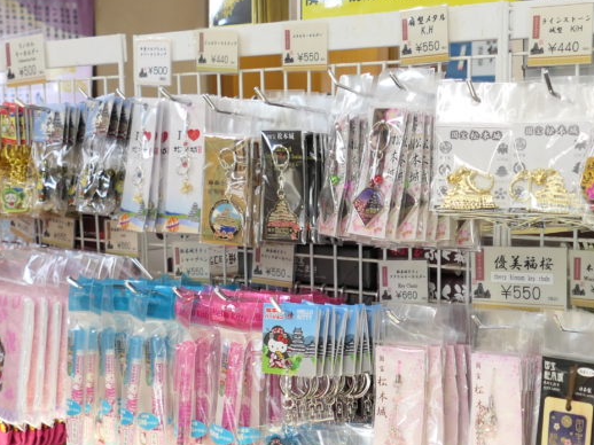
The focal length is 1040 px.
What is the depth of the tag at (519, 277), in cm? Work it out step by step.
Edges: (470, 278), (568, 277)
Real span ≈ 8.3 cm
Span in pixels = sqrt((568 - 470)^2 + (278 - 277)^2) = 98 px
Depth = focal length * real span / span in pixels = 1040 * 8.3 / 98 = 88.1 cm
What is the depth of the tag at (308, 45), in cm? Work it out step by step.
Edges: (305, 22), (305, 68)
Real span ≈ 4.3 cm
Span in pixels = 68 - 22 = 46 px
Depth = focal length * real span / span in pixels = 1040 * 4.3 / 46 = 97.2 cm
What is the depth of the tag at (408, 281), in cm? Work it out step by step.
Edges: (379, 282), (430, 282)
Real span ≈ 4.6 cm
Span in pixels = 430 - 379 = 51 px
Depth = focal length * real span / span in pixels = 1040 * 4.6 / 51 = 93.8 cm
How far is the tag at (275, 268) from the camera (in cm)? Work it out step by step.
Edges: (274, 242), (274, 286)
Real span ≈ 4.5 cm
Span in pixels = 286 - 242 = 44 px
Depth = focal length * real span / span in pixels = 1040 * 4.5 / 44 = 106.4 cm
